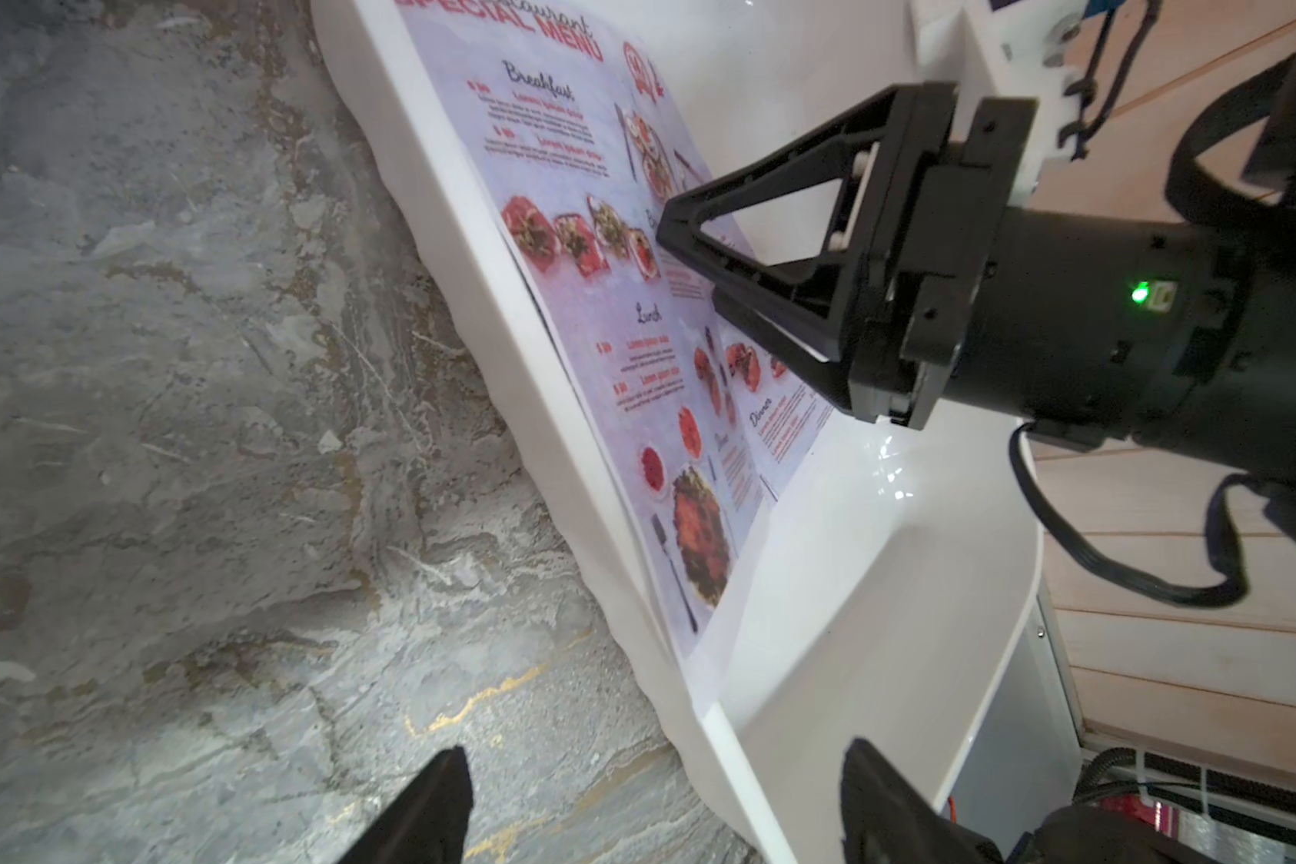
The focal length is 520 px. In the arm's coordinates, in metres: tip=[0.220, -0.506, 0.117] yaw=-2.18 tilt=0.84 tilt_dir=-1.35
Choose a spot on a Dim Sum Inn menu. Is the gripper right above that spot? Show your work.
Dim Sum Inn menu: pixel (556, 104)
Spot straight below the gripper: (478, 660)
Error right in the picture ≈ 0.001 m
Error up in the picture ≈ 0.157 m
Picture right, in the arm's axes = (cos(yaw), sin(yaw)) = (cos(-2.18), sin(-2.18)) = (-0.572, -0.820)
Picture up, in the arm's axes = (-sin(yaw), cos(yaw)) = (0.820, -0.572)
Move = error right · picture right + error up · picture up = 0.001 · (-0.572, -0.820) + 0.157 · (0.820, -0.572) = (0.128, -0.091) m
Goal = tip + move = (0.220, -0.506) + (0.128, -0.091) = (0.348, -0.597) m
Length of the move = √(0.128² + (-0.091)²) = 0.157 m
Lined up (within 0.02 m)? 0.157 ≥ 0.02, so no
